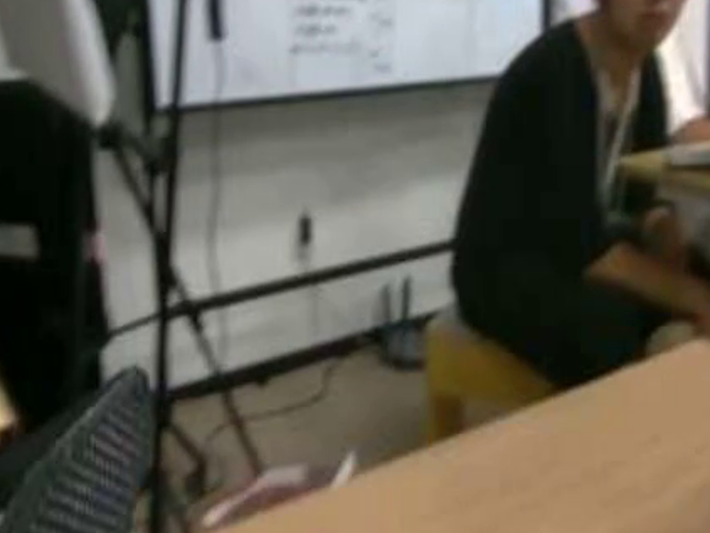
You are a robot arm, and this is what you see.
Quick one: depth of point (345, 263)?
Looks like 3031 millimeters.
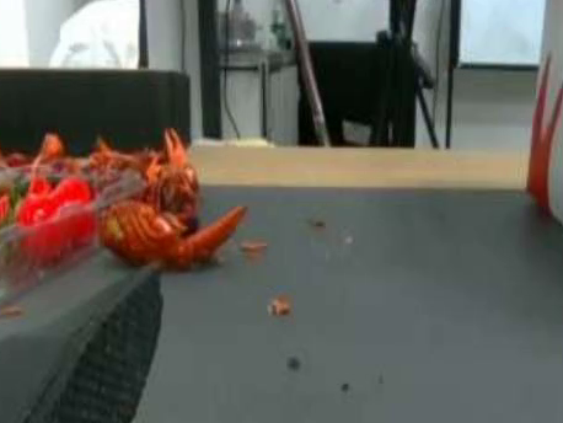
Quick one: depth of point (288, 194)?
Looks like 548 millimeters.
